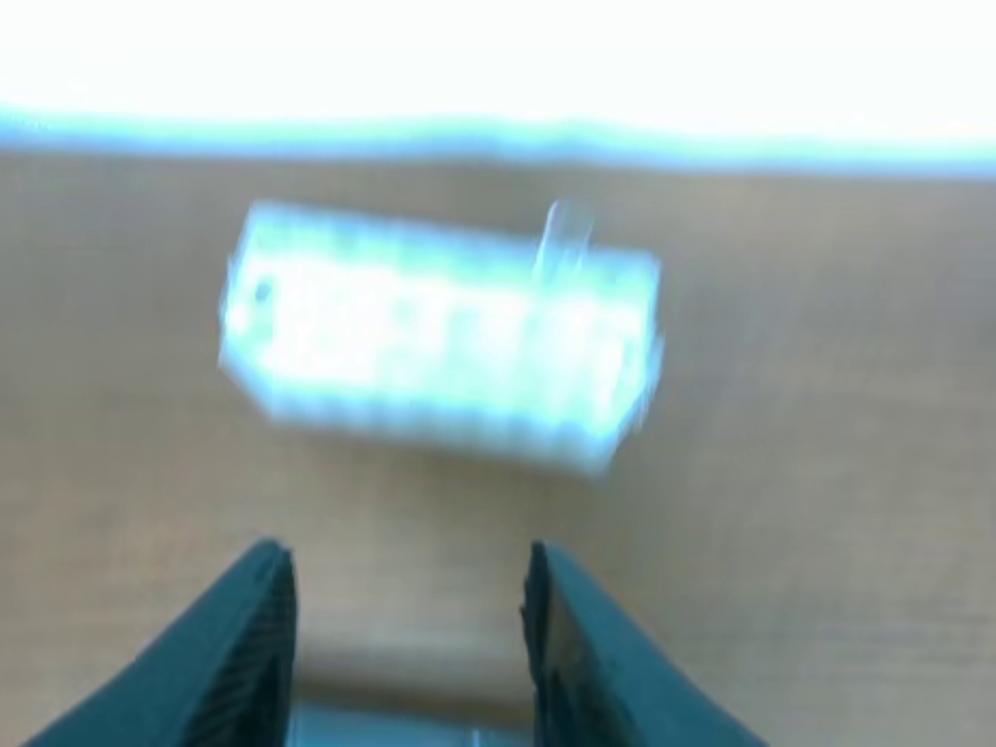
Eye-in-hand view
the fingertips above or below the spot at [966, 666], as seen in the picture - above
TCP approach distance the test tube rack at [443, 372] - 18.9 cm
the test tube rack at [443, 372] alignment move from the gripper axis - 1.2 cm to the right / 7.0 cm down
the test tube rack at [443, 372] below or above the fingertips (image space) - above
